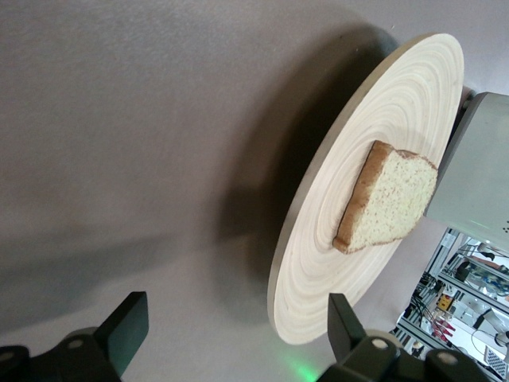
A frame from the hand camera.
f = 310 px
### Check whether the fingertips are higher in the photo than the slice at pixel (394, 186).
No.

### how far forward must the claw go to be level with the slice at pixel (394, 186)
Approximately 16.1 centimetres.

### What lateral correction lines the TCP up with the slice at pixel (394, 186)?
Right by 15.3 centimetres.

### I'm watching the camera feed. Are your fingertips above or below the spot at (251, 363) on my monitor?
Above.

